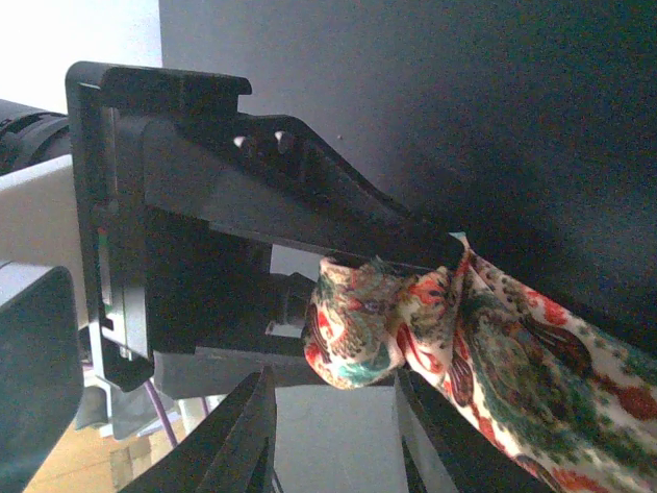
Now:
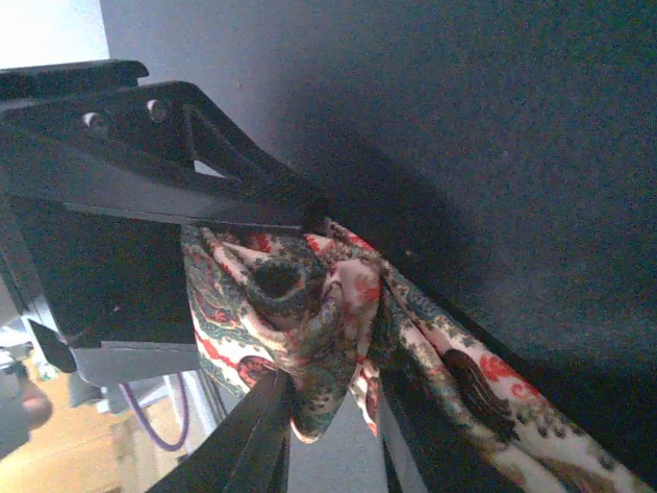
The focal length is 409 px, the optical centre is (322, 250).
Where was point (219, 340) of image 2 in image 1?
moved
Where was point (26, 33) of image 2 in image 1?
hidden
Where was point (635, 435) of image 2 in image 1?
on the gripper
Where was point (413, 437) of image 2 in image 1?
on the gripper
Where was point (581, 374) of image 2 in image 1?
on the gripper
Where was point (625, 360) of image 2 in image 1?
on the gripper
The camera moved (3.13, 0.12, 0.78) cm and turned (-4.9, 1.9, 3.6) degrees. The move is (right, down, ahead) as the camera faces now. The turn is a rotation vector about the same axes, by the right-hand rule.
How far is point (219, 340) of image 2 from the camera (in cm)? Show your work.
In image 1: it moved, so can't triangulate
Depth ≈ 9.6 cm
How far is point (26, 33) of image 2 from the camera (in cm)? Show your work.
In image 1: hidden, so can't triangulate
Depth ≈ 55.6 cm
